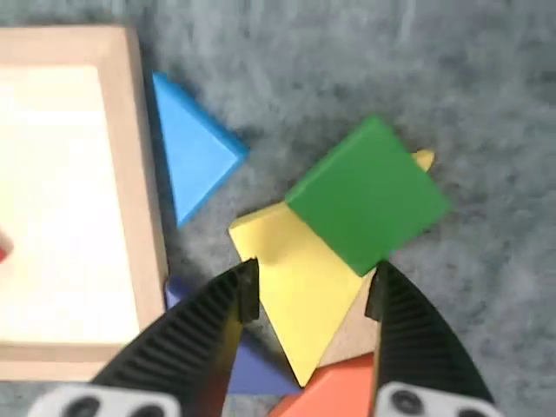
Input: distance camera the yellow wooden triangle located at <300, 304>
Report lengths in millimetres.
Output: Approx. 136 mm.
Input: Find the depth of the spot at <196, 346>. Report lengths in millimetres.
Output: Approx. 89 mm.
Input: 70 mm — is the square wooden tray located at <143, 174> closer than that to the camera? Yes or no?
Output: No.
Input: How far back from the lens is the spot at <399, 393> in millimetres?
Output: Approx. 73 mm.
